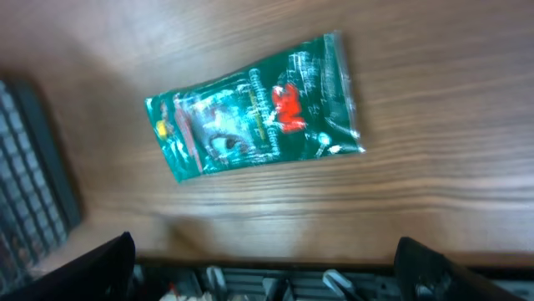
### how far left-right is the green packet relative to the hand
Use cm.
Right 0.5 centimeters.

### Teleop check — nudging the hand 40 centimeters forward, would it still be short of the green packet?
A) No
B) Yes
A

